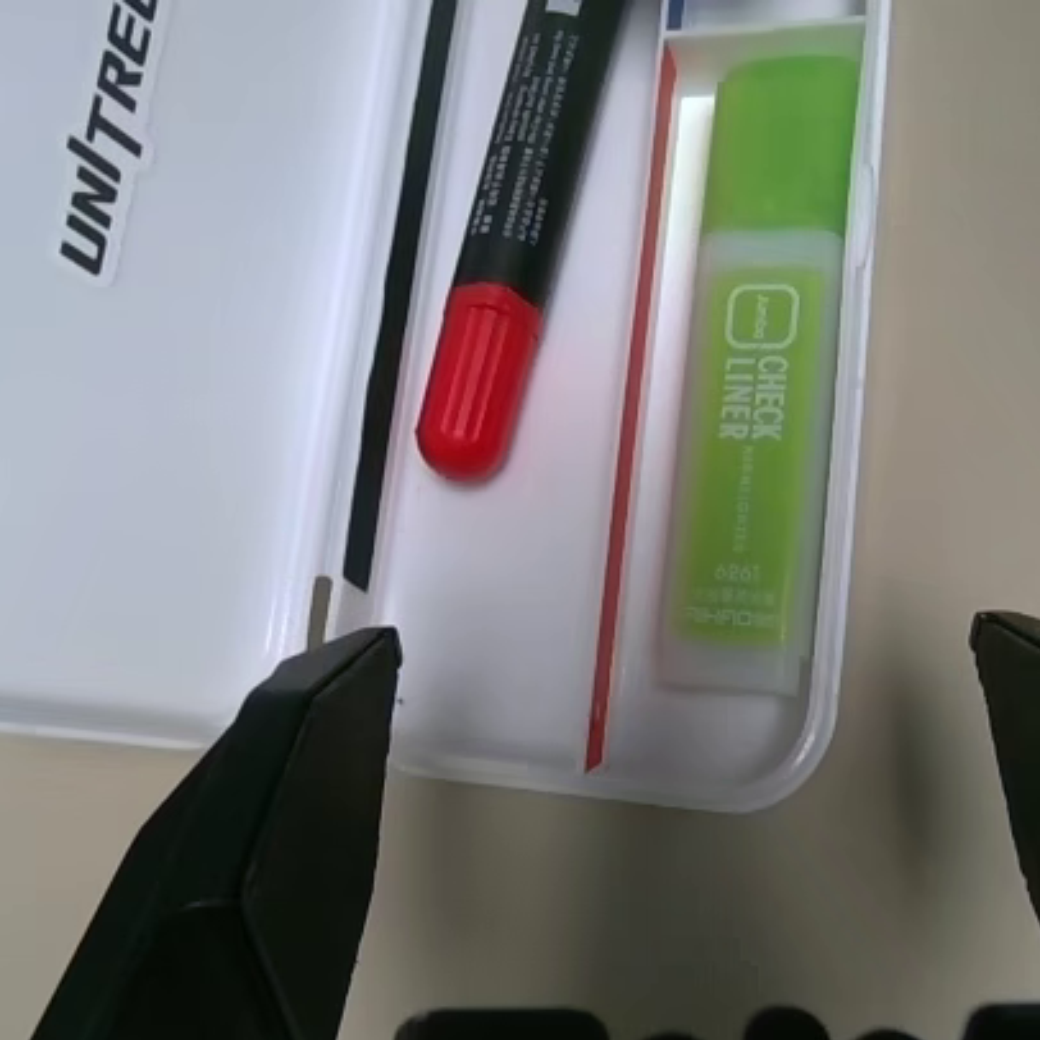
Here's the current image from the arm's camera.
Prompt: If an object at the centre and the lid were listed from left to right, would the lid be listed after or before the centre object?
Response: after

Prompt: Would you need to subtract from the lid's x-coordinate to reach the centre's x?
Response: yes

